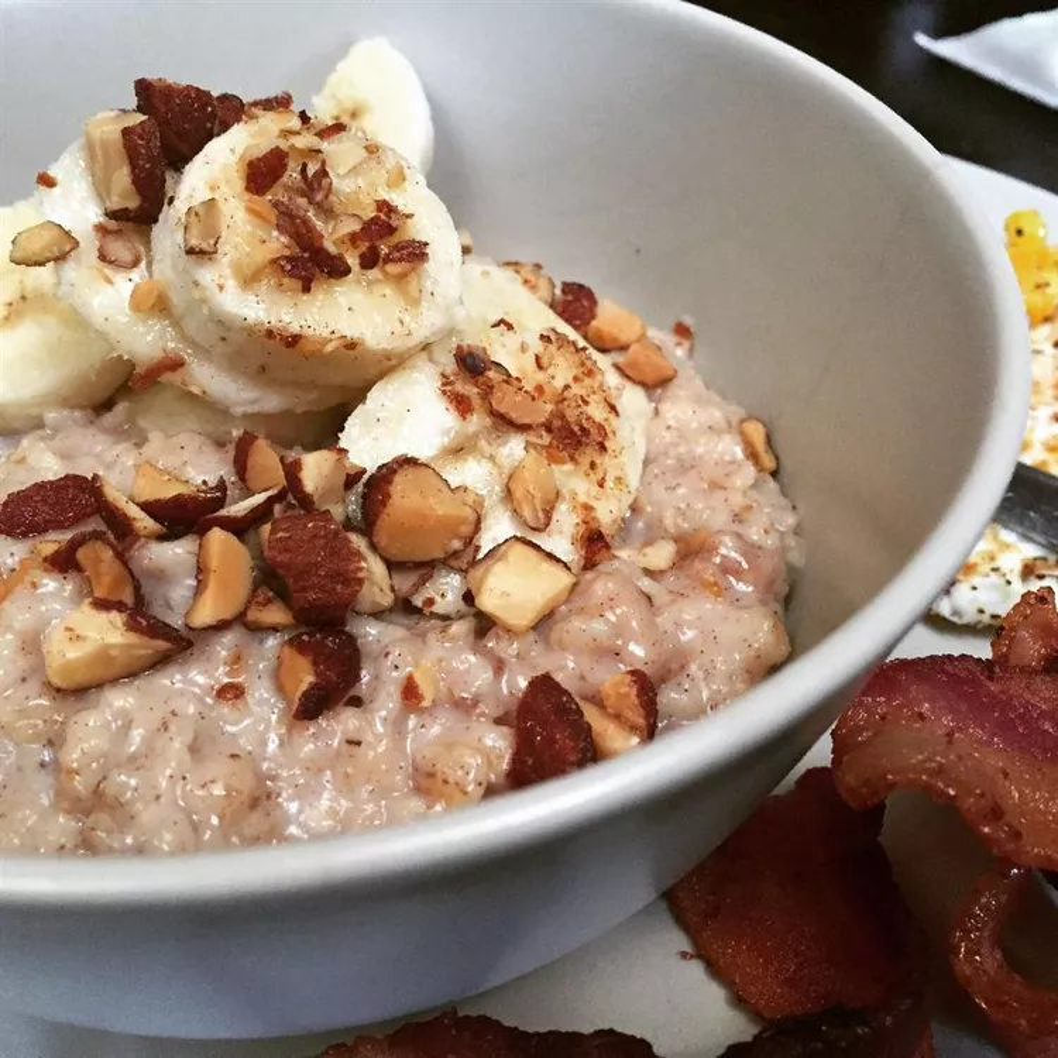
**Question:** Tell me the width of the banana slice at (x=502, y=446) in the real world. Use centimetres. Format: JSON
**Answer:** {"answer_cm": 3.0}

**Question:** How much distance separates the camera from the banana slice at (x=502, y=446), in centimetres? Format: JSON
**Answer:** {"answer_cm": 19.8}

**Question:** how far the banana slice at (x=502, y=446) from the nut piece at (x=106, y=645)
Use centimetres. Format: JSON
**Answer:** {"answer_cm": 5.4}

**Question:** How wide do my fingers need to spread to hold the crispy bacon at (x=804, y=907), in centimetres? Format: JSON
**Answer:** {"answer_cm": 2.6}

